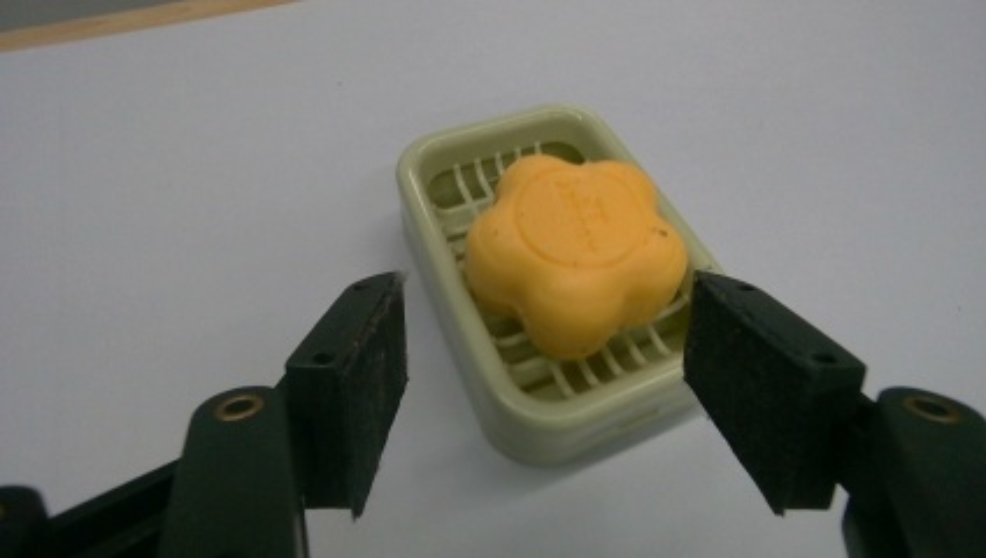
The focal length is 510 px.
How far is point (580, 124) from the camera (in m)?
0.200
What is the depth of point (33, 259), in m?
0.198
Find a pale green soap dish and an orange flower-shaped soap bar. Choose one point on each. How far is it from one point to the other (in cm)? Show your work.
Pale green soap dish: at (556, 408), depth ≈ 13.4 cm
Orange flower-shaped soap bar: at (577, 254), depth ≈ 14.7 cm
Difference in the image plane ≈ 4.2 cm
Depth difference = 14.7 - 13.4 = 1.3 cm
Total distance = √(difference in the image plane² + depth difference²) = √(4.2² + 1.3²) = 4.4 cm
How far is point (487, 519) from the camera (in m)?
0.148
